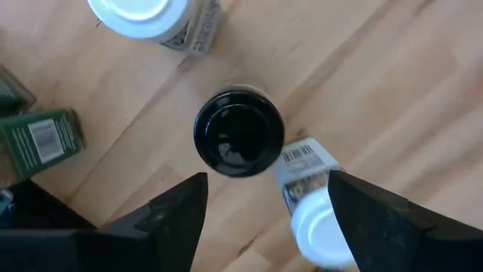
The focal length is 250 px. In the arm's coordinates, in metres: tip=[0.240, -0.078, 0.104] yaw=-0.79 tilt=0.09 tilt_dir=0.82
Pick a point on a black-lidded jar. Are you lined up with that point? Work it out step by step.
Black-lidded jar: pixel (239, 134)
Going straight down, the gripper lands at: (263, 168)
Error right in the image ~ -0.011 m
Error up in the image ~ 0.018 m
Image right, in the arm's axes = (cos(yaw), sin(yaw)) = (cos(-0.79), sin(-0.79)) = (0.704, -0.710)
Image up, in the arm's axes = (-sin(yaw), cos(yaw)) = (0.710, 0.704)
Move = error right * image right + error up * image up = -0.011 * (0.704, -0.710) + 0.018 * (0.710, 0.704) = (0.005, 0.020) m
Target = tip + move = (0.240, -0.078) + (0.005, 0.020) = (0.245, -0.058) m
Distance to move = sqrt(0.005**2 + 0.020**2) = 0.021 m
Lined up (within 0.02 m)? 0.021 >= 0.02, so no
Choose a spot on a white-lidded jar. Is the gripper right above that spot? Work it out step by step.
White-lidded jar: pixel (321, 220)
Going straight down, the gripper lands at: (263, 168)
Error right in the image ~ 0.031 m
Error up in the image ~ -0.027 m
Image right, in the arm's axes = (cos(yaw), sin(yaw)) = (cos(-0.79), sin(-0.79)) = (0.704, -0.710)
Image up, in the arm's axes = (-sin(yaw), cos(yaw)) = (0.710, 0.704)
Move = error right * image right + error up * image up = 0.031 * (0.704, -0.710) + (-0.027) * (0.710, 0.704) = (0.003, -0.041) m
Target = tip + move = (0.240, -0.078) + (0.003, -0.041) = (0.243, -0.119) m
Distance to move = sqrt(0.003**2 + (-0.041)**2) = 0.041 m
Lined up (within 0.02 m)? 0.041 >= 0.02, so no
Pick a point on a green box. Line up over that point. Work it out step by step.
Green box: pixel (41, 140)
Going straight down, the gripper lands at: (263, 168)
Error right in the image ~ -0.164 m
Error up in the image ~ -0.002 m
Image right, in the arm's axes = (cos(yaw), sin(yaw)) = (cos(-0.79), sin(-0.79)) = (0.704, -0.710)
Image up, in the arm's axes = (-sin(yaw), cos(yaw)) = (0.710, 0.704)
Move = error right * image right + error up * image up = -0.164 * (0.704, -0.710) + (-0.002) * (0.710, 0.704) = (-0.117, 0.115) m
Target = tip + move = (0.240, -0.078) + (-0.117, 0.115) = (0.123, 0.037) m
Distance to move = sqrt((-0.117)**2 + 0.115**2) = 0.164 m
Lined up already (within 0.02 m)? 0.164 >= 0.02, so no
